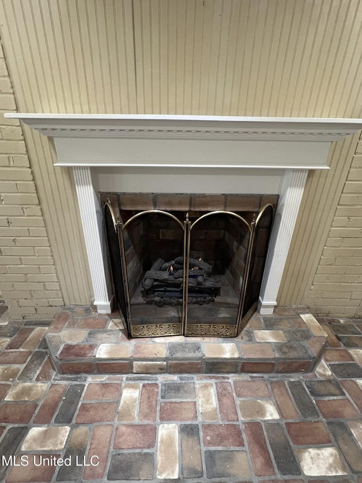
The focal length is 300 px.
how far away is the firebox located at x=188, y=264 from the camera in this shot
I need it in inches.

Approx. 66.3in.

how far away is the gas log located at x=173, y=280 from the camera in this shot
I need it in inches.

Approx. 73.2in.

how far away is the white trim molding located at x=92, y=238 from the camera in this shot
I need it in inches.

Approx. 69.8in.

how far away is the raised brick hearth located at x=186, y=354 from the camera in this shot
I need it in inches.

Approx. 67.5in.

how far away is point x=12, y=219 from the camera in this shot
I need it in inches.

Approx. 69.1in.

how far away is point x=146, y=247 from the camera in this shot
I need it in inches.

Approx. 70.9in.

